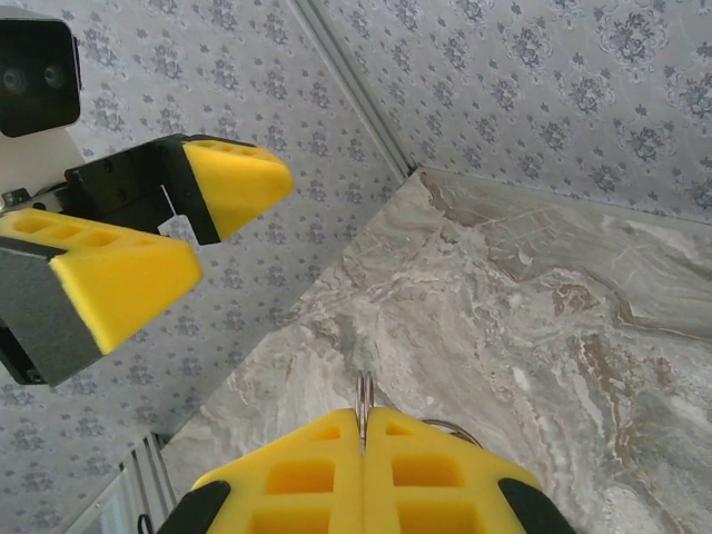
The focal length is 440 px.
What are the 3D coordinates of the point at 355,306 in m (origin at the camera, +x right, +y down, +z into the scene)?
(-0.003, 0.065, 0.724)

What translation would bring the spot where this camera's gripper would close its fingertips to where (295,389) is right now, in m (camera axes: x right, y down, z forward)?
(-0.098, 0.156, 0.585)

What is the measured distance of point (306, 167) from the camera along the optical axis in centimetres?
81.8

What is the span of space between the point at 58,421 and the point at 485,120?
2.744 feet

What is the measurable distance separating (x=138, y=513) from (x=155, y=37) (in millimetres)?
733

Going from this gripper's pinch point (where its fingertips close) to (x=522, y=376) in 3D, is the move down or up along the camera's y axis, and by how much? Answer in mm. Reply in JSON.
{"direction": "down", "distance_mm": 91}

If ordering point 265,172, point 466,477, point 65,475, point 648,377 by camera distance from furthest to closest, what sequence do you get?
point 65,475 → point 648,377 → point 265,172 → point 466,477

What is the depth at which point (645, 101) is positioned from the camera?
17.68 inches

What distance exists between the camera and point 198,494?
61 millimetres

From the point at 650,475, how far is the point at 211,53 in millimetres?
766

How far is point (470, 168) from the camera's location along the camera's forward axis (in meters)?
0.786

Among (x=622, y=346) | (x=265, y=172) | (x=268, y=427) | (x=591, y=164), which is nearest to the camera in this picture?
(x=265, y=172)

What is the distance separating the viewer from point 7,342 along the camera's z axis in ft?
0.505

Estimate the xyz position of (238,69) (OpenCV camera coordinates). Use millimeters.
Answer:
(-192, -320, 698)

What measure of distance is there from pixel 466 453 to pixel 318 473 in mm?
25

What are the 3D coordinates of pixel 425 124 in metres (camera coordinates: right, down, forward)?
(0.122, -0.257, 0.776)

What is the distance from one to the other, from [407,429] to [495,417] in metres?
0.453

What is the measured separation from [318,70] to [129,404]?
684mm

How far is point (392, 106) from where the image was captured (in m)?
0.808

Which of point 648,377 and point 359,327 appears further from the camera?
point 359,327

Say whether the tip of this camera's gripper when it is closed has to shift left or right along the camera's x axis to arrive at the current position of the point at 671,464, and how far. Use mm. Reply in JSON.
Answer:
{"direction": "right", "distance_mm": 276}

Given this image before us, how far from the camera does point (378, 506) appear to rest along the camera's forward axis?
5.8cm

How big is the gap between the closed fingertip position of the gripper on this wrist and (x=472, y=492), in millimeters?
36

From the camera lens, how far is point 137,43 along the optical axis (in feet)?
2.011

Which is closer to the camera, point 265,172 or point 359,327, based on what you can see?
point 265,172

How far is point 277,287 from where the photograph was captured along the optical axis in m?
0.866
